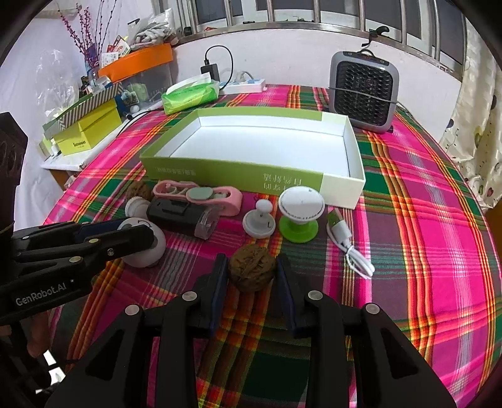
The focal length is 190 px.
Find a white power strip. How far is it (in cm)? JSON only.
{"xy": [246, 86], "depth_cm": 42.9}
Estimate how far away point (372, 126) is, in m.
0.248
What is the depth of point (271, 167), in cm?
15.6
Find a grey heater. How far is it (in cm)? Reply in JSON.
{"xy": [364, 91], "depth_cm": 21.7}
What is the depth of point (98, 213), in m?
0.198
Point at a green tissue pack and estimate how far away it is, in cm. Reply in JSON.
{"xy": [190, 96], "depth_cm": 38.0}
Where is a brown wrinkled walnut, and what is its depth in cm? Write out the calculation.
Location: (252, 267)
Edges: (234, 285), (269, 251)
Size in the image = √((269 - 234)² + (285 - 251)²) = 49 px
Physical size ≈ 2.9 cm
Distance from the camera = focal length · physical size / size in the image = 190 · 2.9 / 49 = 11.2 cm
